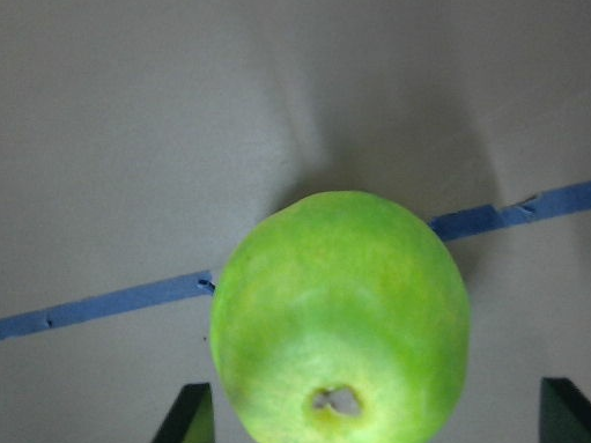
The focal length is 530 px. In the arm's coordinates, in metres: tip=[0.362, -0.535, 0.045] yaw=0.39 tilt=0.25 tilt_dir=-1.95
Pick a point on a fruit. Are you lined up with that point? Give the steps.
Fruit: pixel (340, 325)
Spot straight below the gripper: (374, 396)
Offset right in the picture ≈ -0.007 m
Offset up in the picture ≈ 0.033 m
Picture right, in the arm's axes = (cos(yaw), sin(yaw)) = (cos(0.39), sin(0.39)) = (0.925, 0.380)
Picture up, in the arm's axes = (-sin(yaw), cos(yaw)) = (-0.380, 0.925)
Move = offset right · picture right + offset up · picture up = -0.007 · (0.925, 0.380) + 0.033 · (-0.380, 0.925) = (-0.019, 0.028) m
New position = tip + move = (0.362, -0.535) + (-0.019, 0.028) = (0.343, -0.507) m
Length of the move = √((-0.019)² + 0.028²) = 0.034 m
Lined up (within 0.02 m)? 0.034 ≥ 0.02, so no
